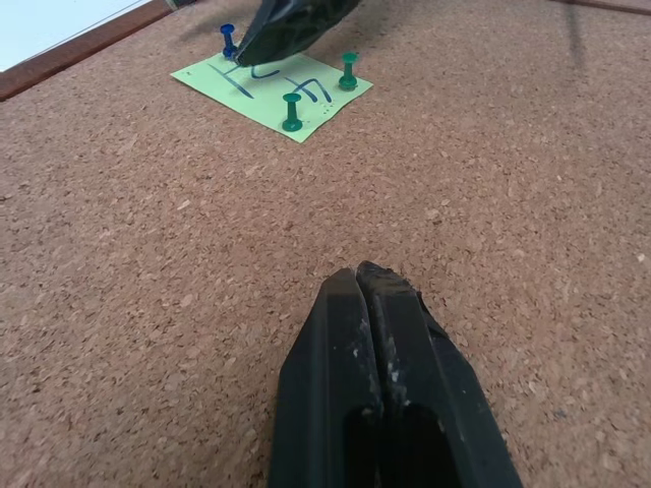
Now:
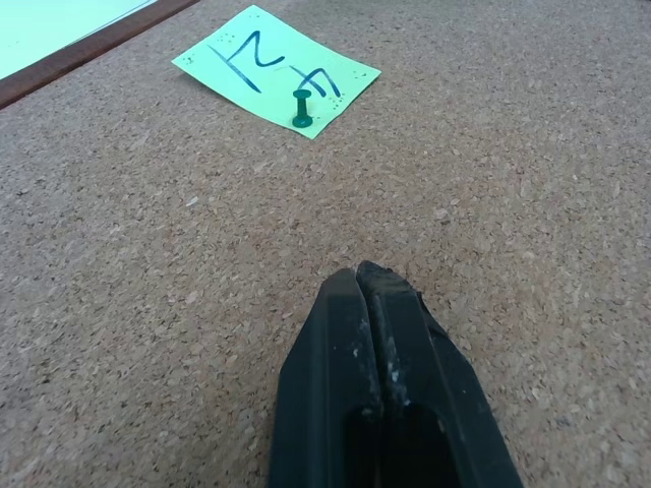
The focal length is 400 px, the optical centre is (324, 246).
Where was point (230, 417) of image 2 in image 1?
[230, 420]
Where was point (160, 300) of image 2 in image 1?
[153, 304]
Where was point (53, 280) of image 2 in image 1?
[41, 286]
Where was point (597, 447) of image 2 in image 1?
[593, 437]
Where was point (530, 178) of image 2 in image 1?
[516, 179]
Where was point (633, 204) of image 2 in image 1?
[614, 203]
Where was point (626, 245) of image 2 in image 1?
[610, 242]
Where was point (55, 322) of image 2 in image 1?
[44, 330]
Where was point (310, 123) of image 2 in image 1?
[300, 127]
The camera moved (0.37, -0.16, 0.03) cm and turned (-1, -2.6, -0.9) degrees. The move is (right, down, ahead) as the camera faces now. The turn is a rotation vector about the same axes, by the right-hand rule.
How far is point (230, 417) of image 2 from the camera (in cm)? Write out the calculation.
Match in image 1: (230, 420)
Lens distortion: small
Corrected for the turn = (230, 420) rotated by (1, 2.6, 0.9) degrees = (247, 409)
Disparity in x = 247 - 230 = 17 px
Pixels from centre = 247 - 324 = -77 px
Depth = (focal length * move right - pixels from centre * move ahead) / disparity = (400 * 0.37 - (-77) * 0.03) / 17 = (148 - (-2.31)) / 17 = 150.31 / 17 = 8.8 cm
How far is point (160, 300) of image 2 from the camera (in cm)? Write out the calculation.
Match in image 1: (153, 304)
Lens distortion: small
Corrected for the turn = (153, 304) rotated by (1, 2.6, 0.9) degrees = (174, 293)
Disparity in x = 174 - 160 = 14 px
Pixels from centre = 174 - 324 = -150 px
Depth = (focal length * move right - pixels from centre * move ahead) / disparity = (400 * 0.37 - (-150) * 0.03) / 14 = (148 - (-4.5)) / 14 = 152.5 / 14 = 10.9 cm
